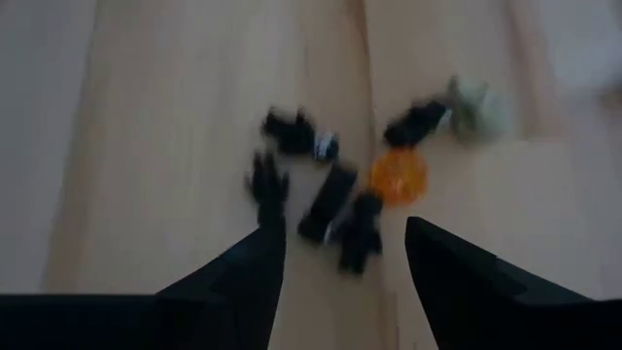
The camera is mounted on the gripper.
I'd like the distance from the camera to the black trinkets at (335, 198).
approximately 12.7 centimeters
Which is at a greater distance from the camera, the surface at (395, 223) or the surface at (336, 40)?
the surface at (336, 40)
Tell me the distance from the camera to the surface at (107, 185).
approximately 13.7 centimeters
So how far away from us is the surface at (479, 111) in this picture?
approximately 13.4 centimeters
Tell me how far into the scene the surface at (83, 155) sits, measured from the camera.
approximately 14.0 centimeters
